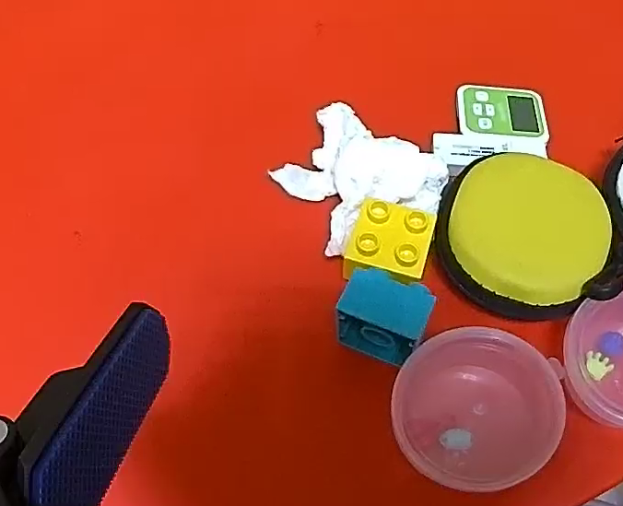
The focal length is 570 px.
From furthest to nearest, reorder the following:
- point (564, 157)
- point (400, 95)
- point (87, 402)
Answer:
point (400, 95)
point (564, 157)
point (87, 402)

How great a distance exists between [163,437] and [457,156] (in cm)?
18.2

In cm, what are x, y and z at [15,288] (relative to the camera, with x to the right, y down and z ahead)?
(-14.0, 2.2, 24.1)

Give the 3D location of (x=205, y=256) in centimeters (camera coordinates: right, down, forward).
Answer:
(-4.7, 0.2, 24.8)

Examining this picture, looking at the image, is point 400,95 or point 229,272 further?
point 400,95

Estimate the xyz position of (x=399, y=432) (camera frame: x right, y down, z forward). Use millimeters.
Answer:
(27, 61, 181)

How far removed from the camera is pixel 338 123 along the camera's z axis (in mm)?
258

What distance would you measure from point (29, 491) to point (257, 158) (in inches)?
8.70

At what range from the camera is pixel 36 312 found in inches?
9.27

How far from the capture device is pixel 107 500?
0.194 metres

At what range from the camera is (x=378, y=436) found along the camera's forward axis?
20.5 centimetres

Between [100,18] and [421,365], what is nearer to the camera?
[421,365]

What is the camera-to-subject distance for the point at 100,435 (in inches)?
3.54

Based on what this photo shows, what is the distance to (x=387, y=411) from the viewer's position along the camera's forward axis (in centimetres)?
21.0

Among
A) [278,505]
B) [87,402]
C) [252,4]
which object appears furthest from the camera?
[252,4]

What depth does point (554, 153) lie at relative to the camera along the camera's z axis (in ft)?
0.880

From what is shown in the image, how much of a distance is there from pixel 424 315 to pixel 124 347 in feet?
0.396

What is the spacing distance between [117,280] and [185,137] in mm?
85

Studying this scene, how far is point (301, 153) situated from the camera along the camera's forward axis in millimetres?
275

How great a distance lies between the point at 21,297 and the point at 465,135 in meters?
0.229

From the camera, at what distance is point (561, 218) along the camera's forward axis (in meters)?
0.217
